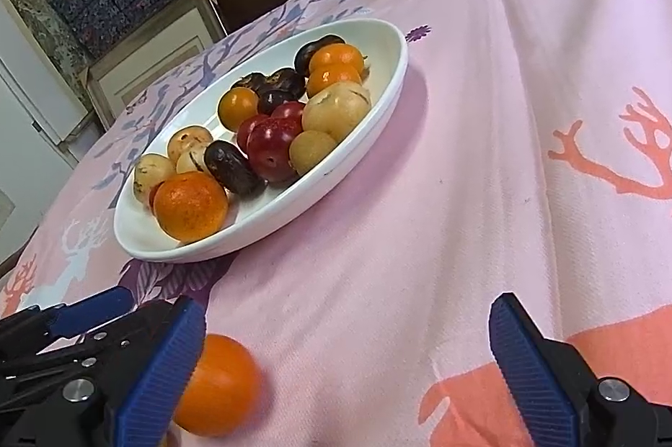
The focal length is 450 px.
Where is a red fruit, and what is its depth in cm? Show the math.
Position in the image: (267, 145)
Opposite edges: (267, 180), (277, 118)
Size in the image = sqrt((277 - 267)^2 + (180 - 118)^2) = 63 px
Physical size: about 3.8 cm
Depth = focal length * physical size / size in the image = 450 * 3.8 / 63 = 27.1 cm
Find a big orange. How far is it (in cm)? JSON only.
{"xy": [220, 396], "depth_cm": 15.2}
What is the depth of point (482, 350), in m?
0.143
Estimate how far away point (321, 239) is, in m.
0.236
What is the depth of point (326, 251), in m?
0.228
